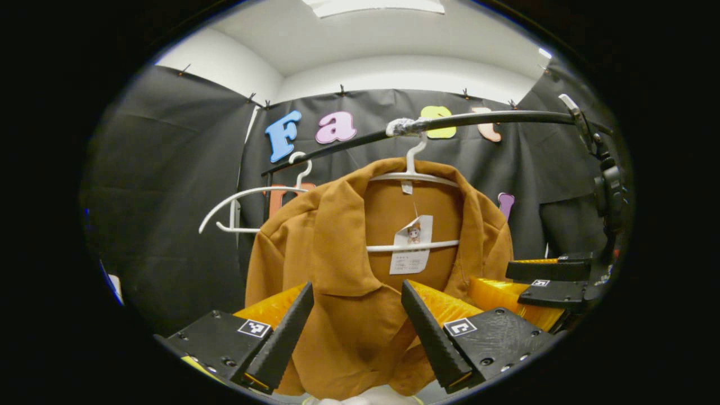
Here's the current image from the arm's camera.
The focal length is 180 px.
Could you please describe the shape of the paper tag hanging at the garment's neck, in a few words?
Flat and rectangular

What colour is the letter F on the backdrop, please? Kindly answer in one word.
Blue

does the black rail at [478, 120] sit closer to the lens than the point at [489, 268] does
Yes

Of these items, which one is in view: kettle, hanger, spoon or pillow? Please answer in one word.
Hanger

